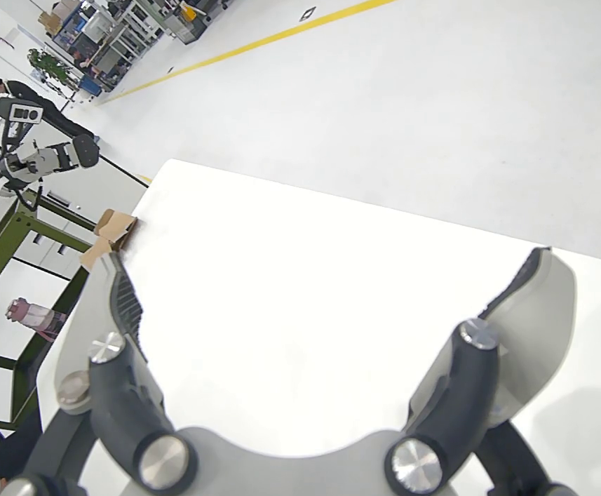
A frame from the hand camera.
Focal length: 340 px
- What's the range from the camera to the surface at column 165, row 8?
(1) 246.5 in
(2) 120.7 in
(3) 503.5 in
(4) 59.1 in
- (2) 120.7 in
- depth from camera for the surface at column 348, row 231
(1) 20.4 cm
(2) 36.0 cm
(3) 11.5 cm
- (2) 36.0 cm
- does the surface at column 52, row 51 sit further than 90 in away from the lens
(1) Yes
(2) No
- (1) Yes
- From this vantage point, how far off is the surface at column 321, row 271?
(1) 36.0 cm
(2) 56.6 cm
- (1) 36.0 cm
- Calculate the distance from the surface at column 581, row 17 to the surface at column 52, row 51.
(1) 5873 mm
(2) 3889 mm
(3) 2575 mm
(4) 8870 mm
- (1) 5873 mm
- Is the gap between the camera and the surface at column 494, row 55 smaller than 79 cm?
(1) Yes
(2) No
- (2) No
